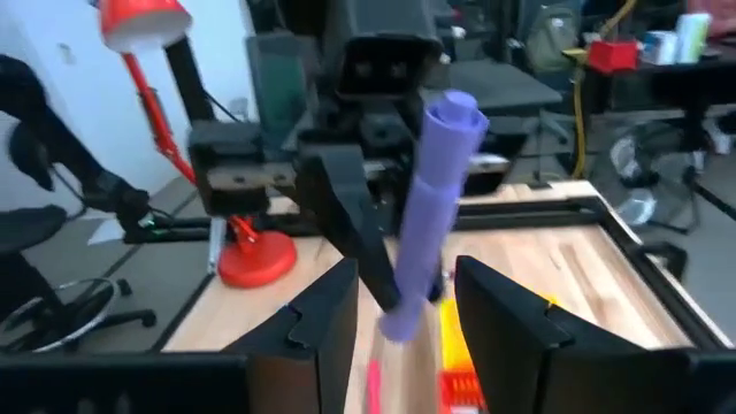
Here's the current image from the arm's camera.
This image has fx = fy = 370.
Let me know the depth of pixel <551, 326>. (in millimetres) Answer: Roughly 65 millimetres.
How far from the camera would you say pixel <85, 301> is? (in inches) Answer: Pixel <85, 301> sits about 70.5 inches away.
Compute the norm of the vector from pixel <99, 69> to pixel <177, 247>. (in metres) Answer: approx 1.323 metres
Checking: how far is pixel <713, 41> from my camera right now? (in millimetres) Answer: That's 2163 millimetres.
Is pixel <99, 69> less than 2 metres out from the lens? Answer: no
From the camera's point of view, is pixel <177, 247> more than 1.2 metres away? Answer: yes
